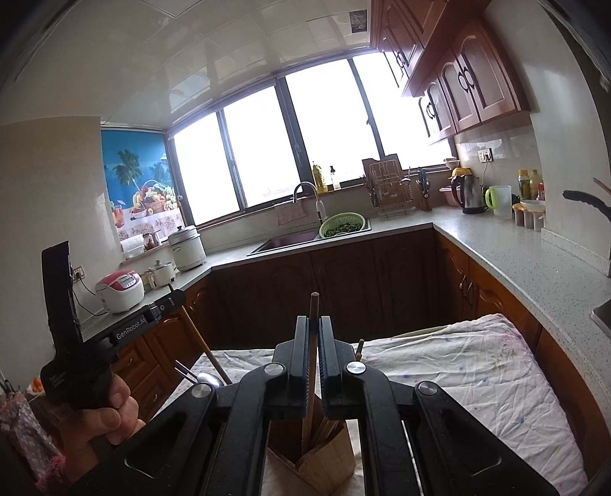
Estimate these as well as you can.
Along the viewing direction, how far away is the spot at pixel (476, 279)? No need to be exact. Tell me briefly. Roughly 0.7 metres from the viewpoint.
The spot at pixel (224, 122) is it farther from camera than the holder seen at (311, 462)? yes
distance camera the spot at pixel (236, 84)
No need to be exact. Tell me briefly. It's about 1.6 metres away.
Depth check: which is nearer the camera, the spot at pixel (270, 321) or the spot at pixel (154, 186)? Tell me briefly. Closer: the spot at pixel (270, 321)
